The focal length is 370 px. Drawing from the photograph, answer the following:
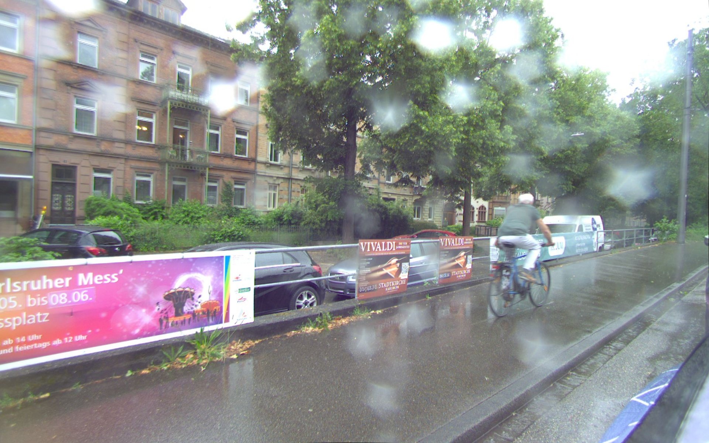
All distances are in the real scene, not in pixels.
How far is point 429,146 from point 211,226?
1196 cm

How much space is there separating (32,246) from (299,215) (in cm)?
1532

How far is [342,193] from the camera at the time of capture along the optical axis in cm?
1524

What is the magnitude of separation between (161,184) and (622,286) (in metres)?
23.7

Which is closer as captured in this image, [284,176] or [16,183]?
[16,183]

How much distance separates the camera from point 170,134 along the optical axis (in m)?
23.4

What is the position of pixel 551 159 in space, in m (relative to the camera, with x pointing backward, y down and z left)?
(-28.02, -4.27, -15.42)

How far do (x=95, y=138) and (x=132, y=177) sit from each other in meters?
2.71

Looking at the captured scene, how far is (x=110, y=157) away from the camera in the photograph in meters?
21.2

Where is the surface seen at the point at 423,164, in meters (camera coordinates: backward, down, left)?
(-12.58, -1.74, -2.54)

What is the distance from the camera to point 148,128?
89.6ft

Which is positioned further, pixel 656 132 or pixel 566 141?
pixel 656 132

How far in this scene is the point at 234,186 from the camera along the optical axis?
1047 inches

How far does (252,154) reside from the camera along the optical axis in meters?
27.2

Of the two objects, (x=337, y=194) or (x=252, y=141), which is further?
(x=252, y=141)

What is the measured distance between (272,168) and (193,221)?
851 centimetres

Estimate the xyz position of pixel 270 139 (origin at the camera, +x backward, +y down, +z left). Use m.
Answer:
(-17.06, -3.48, 3.66)

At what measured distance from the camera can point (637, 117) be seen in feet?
91.2

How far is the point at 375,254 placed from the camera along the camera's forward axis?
18.1 feet

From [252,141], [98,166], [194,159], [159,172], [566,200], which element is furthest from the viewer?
[566,200]

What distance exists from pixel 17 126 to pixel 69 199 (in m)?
4.07

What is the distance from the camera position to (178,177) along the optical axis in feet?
80.5

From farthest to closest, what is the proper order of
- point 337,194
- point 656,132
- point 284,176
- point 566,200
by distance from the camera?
point 566,200, point 656,132, point 284,176, point 337,194
